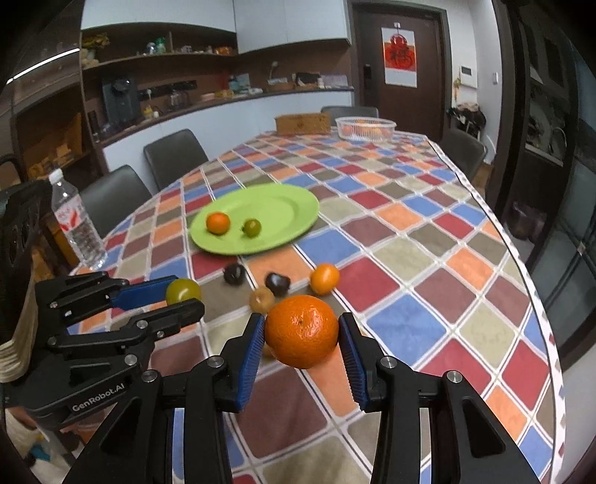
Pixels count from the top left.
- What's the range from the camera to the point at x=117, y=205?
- 27.9 in.
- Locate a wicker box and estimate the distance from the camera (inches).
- x=303, y=123, 36.6 in
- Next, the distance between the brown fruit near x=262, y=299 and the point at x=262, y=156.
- 24.6 in.
